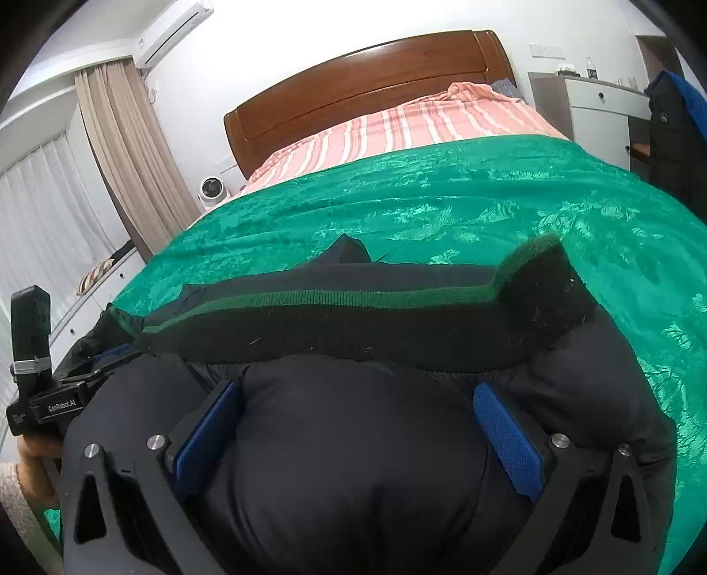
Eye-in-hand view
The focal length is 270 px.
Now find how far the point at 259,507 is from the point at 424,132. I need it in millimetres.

around 1155 mm

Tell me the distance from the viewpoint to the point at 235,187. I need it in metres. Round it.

around 1.72 m

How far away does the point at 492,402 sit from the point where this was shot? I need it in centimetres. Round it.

around 9 cm

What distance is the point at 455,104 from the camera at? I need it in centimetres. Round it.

around 97 cm

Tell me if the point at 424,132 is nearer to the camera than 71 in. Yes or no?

yes

